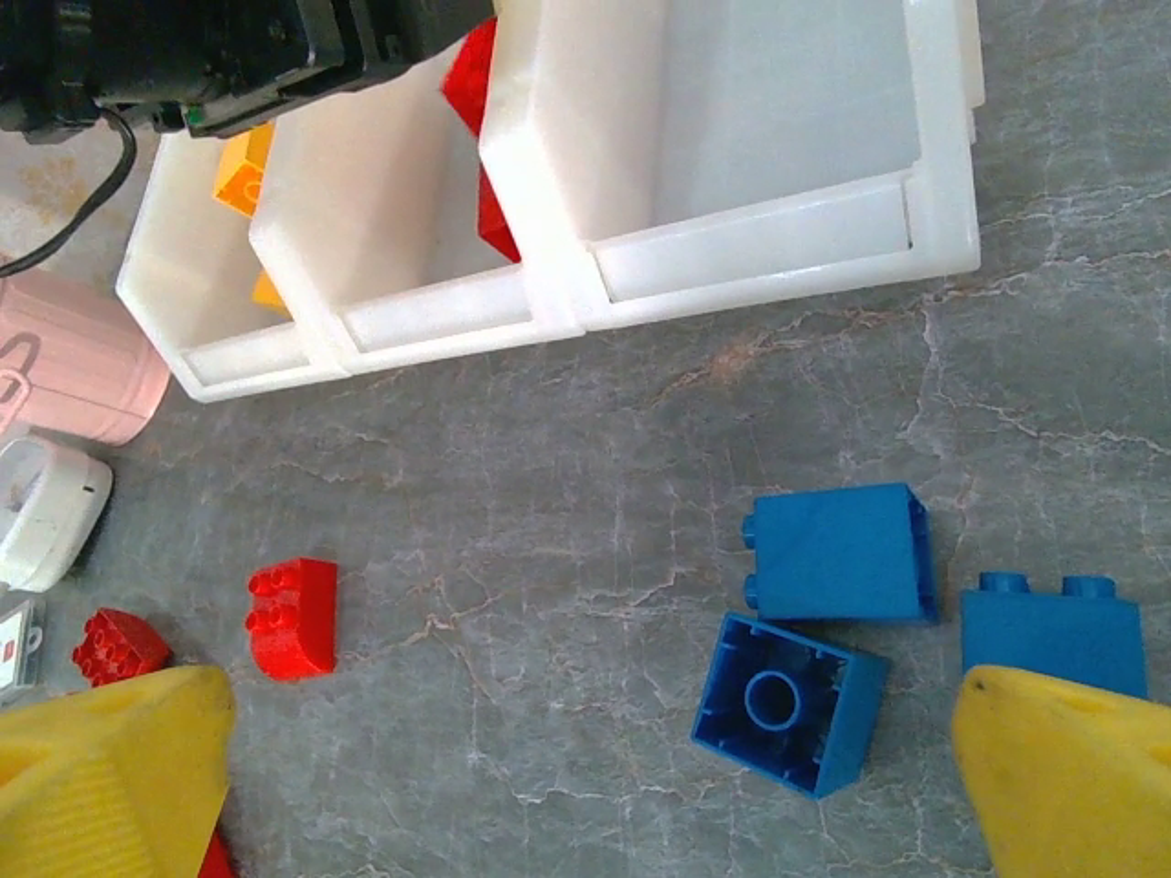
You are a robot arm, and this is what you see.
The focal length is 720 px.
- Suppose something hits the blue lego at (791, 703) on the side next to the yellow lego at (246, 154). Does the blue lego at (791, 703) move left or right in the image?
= right
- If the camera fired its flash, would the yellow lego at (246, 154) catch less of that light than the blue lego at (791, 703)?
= yes
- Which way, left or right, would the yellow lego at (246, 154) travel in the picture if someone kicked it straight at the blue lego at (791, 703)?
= right
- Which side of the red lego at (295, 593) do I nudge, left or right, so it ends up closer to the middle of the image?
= left
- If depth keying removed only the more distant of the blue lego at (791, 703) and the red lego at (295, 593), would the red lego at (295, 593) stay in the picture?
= no
